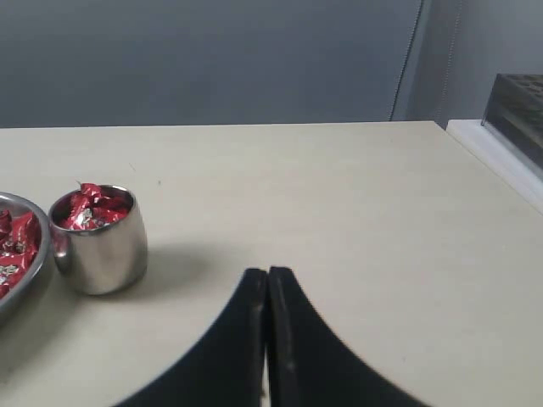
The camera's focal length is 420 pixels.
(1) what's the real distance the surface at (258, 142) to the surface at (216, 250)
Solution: ~0.252 m
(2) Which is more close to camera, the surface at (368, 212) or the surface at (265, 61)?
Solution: the surface at (368, 212)
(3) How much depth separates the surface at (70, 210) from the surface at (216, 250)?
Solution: ~0.072 m
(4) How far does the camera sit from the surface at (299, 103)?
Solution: ~0.965 m
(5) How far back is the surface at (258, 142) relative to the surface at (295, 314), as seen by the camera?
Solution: ~0.543 m
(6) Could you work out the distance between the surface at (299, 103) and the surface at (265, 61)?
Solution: ~0.130 m
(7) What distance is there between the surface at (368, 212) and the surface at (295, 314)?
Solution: ~0.410 m
